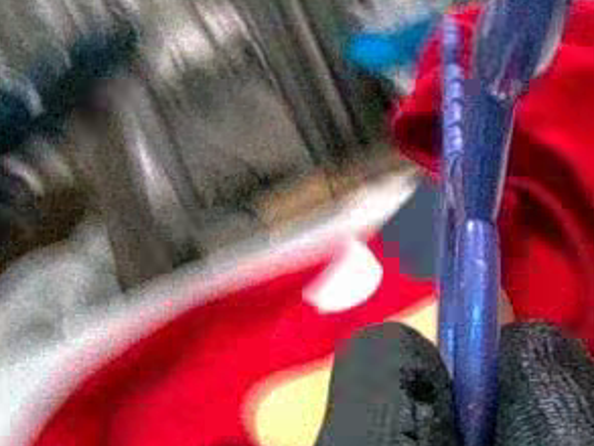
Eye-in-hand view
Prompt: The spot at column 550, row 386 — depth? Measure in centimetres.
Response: Roughly 7.3 centimetres

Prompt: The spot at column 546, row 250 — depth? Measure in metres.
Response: Roughly 0.236 metres

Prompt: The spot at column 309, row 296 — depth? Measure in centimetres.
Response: Roughly 30.2 centimetres

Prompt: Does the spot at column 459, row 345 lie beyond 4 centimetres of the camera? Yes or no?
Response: Yes

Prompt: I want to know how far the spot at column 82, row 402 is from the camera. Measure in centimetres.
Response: Roughly 28.6 centimetres

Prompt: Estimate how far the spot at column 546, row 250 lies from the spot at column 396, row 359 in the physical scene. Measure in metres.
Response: Roughly 0.170 metres

